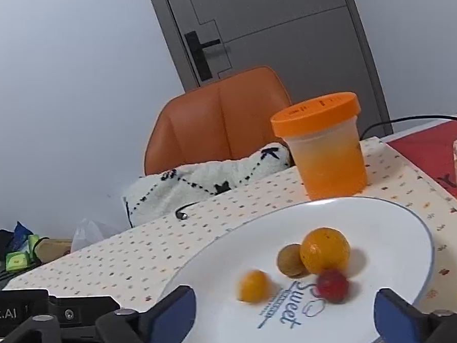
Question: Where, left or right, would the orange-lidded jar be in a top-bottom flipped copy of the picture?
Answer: Right.

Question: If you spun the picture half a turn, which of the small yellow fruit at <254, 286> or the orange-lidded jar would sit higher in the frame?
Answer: The small yellow fruit.

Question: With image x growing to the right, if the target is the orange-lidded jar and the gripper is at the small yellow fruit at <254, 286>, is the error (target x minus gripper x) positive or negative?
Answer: Positive.

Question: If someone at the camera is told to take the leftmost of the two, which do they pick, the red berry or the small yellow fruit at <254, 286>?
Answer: The small yellow fruit.

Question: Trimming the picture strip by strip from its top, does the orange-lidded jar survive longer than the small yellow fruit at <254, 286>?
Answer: No.

